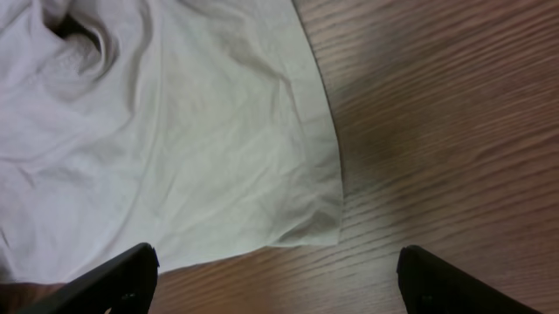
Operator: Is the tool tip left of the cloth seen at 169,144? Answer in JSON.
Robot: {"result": false}
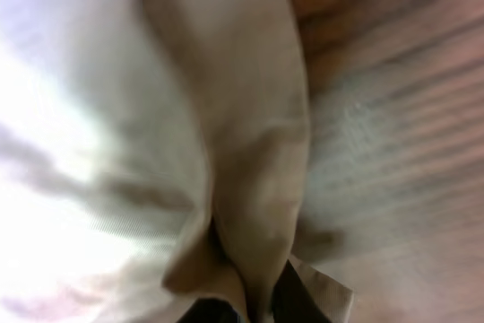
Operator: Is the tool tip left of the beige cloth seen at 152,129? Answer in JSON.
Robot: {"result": false}
